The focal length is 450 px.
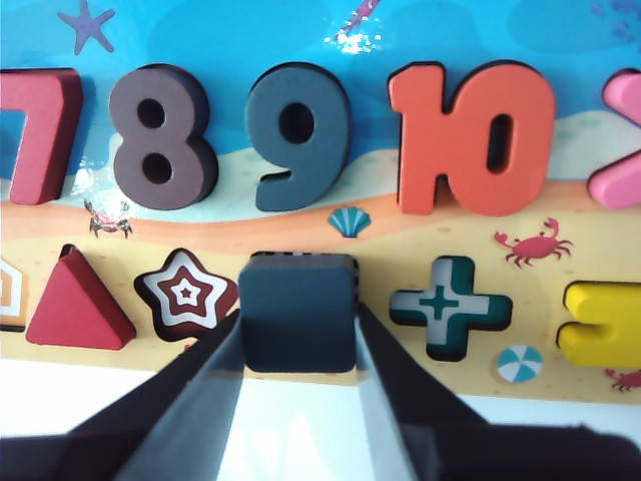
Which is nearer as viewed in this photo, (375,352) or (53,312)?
(375,352)

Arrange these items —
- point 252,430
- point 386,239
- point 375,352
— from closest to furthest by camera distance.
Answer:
point 375,352 → point 386,239 → point 252,430

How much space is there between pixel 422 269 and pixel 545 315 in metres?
0.041

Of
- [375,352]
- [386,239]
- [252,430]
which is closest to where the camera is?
[375,352]

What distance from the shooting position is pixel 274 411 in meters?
0.168

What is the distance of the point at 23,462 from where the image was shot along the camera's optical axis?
4.3 centimetres

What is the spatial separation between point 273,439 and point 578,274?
0.120 meters

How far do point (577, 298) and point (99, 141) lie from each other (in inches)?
6.01

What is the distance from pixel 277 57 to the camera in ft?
0.416

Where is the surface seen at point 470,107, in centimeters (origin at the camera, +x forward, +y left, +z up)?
(11.3, -3.6, 3.2)

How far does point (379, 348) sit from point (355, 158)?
0.063 metres

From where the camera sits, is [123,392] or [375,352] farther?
[123,392]

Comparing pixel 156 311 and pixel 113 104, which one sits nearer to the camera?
pixel 113 104

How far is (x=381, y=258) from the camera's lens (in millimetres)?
142

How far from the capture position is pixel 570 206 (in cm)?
13.0

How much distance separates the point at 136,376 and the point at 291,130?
0.110 m

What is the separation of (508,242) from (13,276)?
17.0 cm

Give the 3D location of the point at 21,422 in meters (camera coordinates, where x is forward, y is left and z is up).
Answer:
(0.181, 0.121, -0.073)

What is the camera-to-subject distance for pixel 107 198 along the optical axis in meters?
0.150

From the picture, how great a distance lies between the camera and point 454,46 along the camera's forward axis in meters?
0.119

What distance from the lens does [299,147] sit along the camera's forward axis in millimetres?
125

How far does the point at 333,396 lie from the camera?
6.37 inches

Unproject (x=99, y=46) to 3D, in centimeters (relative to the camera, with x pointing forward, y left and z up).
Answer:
(13.3, 6.6, 5.6)
